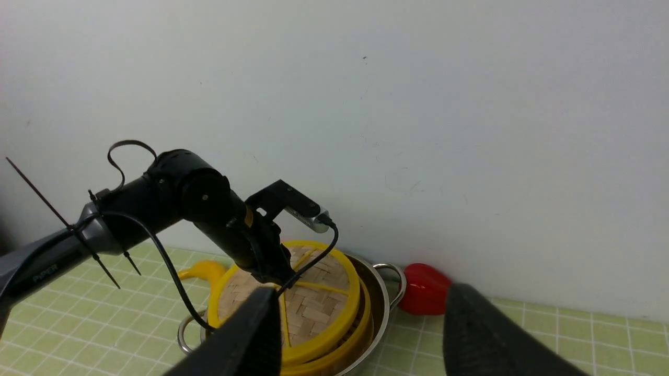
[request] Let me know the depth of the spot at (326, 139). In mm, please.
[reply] 698
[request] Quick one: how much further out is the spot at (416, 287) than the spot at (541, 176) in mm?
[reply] 104
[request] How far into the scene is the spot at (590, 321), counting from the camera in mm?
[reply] 698
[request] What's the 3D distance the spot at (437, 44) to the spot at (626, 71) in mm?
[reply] 207
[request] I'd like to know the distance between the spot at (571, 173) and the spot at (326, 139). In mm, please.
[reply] 332
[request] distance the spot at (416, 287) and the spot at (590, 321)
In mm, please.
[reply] 255
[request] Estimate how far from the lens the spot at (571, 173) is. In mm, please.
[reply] 602
